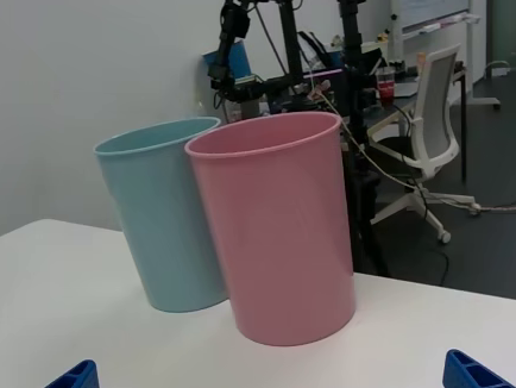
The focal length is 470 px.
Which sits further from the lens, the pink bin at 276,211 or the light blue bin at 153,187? light blue bin
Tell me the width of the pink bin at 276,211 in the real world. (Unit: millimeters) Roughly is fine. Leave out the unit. 142
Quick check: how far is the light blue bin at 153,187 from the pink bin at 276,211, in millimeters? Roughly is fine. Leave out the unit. 173
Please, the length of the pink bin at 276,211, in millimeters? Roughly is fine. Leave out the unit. 264
